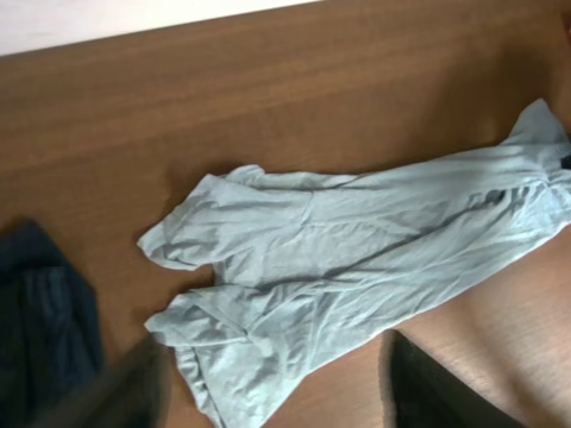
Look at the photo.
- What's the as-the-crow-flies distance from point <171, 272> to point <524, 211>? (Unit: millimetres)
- approx. 508 millimetres
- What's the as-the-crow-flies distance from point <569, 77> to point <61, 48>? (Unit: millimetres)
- approx. 786 millimetres
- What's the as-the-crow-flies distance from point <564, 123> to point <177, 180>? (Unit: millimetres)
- approx. 619 millimetres
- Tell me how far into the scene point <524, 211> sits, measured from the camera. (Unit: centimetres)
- approx. 57.5 centimetres
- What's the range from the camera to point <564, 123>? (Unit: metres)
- approx. 0.635 metres
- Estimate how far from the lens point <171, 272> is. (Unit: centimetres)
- approx. 45.9 centimetres
